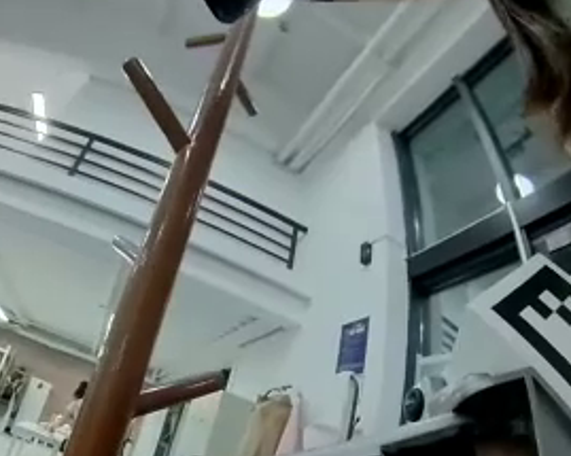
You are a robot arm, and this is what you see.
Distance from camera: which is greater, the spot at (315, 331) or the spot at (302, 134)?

spot at (302, 134)

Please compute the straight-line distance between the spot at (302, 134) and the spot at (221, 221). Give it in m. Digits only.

1.67

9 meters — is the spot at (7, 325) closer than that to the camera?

Yes

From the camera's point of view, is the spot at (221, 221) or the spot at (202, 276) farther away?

spot at (221, 221)

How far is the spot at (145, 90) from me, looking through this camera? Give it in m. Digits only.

0.26

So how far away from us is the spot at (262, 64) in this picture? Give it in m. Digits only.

4.31

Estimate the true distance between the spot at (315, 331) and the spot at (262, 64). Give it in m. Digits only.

3.34

